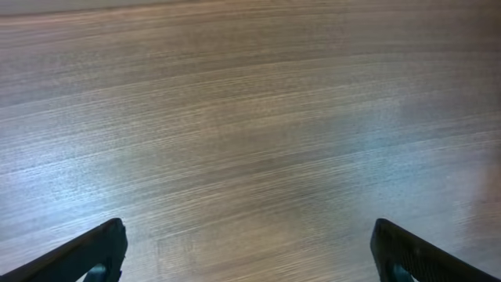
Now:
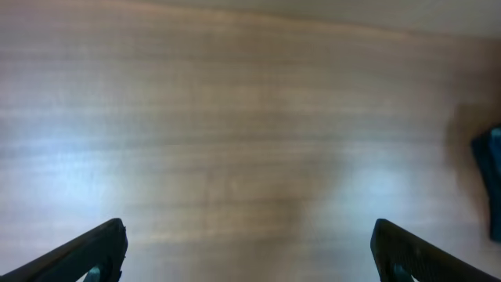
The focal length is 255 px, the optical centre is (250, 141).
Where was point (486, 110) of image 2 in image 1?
out of view
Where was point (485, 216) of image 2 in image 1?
out of view
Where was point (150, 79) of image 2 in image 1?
[52, 125]
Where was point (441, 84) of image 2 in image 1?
[459, 49]
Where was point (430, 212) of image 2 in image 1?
[471, 226]
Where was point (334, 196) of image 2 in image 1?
[337, 233]
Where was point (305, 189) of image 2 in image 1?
[295, 233]
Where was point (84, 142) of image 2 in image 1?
out of view
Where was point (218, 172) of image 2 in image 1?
[169, 236]
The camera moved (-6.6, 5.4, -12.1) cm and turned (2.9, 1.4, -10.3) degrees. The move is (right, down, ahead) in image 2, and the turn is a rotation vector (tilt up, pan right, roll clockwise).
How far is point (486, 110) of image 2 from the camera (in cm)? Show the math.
Same point in image 1: out of view, so can't triangulate
Estimated depth: about 53.0 cm
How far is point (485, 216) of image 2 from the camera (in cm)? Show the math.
Same point in image 1: out of view, so can't triangulate
Estimated depth: about 48.8 cm
